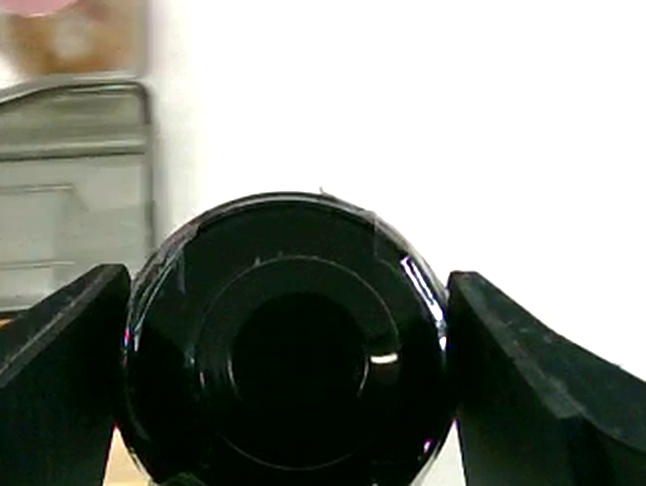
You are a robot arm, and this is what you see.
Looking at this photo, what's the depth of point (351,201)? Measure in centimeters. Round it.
34 cm
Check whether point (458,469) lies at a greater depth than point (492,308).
Yes
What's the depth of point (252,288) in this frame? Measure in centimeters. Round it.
12 cm
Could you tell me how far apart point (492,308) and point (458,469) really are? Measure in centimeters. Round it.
22 cm
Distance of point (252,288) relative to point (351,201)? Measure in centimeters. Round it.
22 cm
